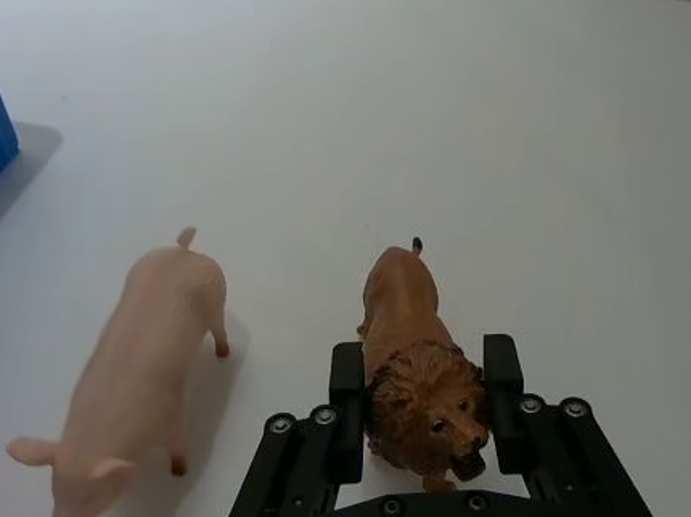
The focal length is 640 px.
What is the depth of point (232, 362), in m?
0.23
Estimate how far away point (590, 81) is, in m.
0.40
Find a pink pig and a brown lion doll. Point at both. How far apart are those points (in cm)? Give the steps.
Pink pig: at (127, 407), depth ~ 16.5 cm
Brown lion doll: at (425, 423), depth ~ 15.2 cm
Gap across the image ~ 7.8 cm
Depth gap = 16.5 - 15.2 = 1.3 cm
Distance = sqrt(gap across the image**2 + depth gap**2) = sqrt(7.8**2 + 1.3**2) = 7.9 cm
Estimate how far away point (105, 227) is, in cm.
27.5
